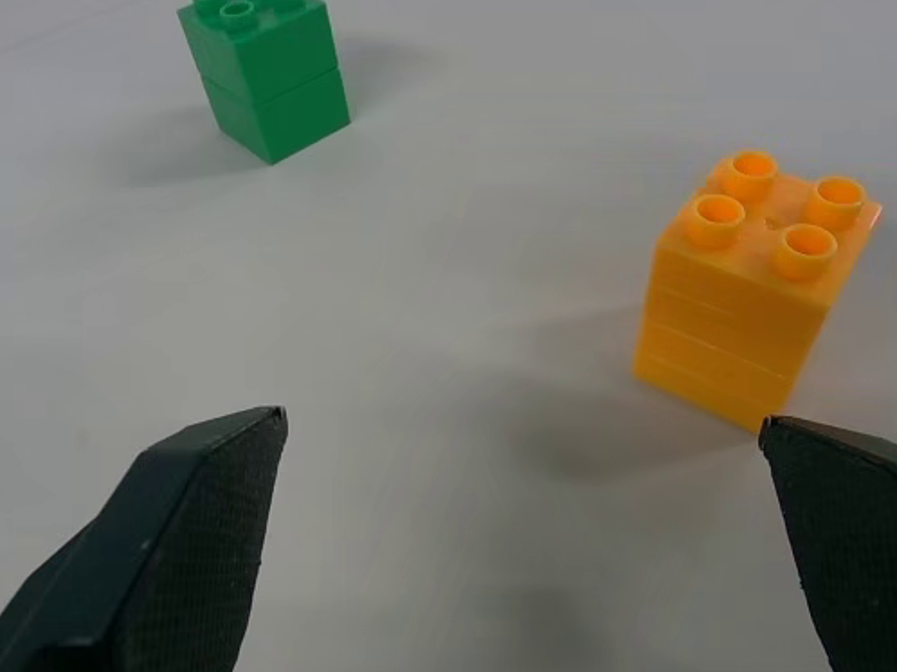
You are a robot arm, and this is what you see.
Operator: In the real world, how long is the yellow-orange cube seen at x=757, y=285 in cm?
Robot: Maybe 5.2cm.
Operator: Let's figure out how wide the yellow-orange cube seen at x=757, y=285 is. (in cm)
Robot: About 3.4cm across.
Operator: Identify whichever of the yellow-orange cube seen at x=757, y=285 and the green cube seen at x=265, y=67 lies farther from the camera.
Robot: The green cube is deeper.
